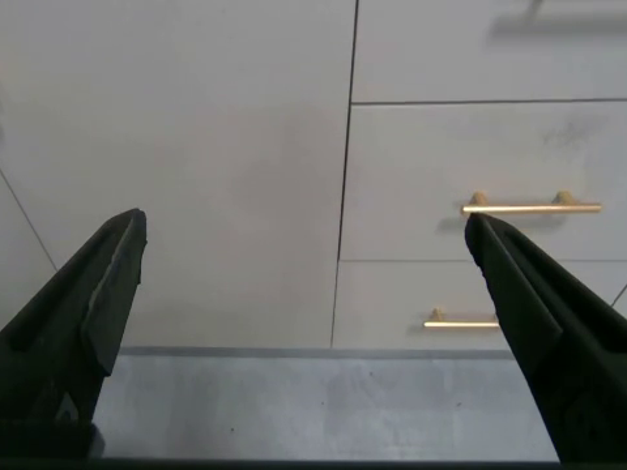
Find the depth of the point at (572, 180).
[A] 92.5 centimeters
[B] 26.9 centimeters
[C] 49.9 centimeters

C

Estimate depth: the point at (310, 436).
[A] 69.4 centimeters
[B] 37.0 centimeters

A

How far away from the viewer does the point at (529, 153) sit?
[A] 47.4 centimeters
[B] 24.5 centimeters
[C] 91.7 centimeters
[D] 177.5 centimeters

A

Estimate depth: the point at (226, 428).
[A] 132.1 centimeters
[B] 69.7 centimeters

B

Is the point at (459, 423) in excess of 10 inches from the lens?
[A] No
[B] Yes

B

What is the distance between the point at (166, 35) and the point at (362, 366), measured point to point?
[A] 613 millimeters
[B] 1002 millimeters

A

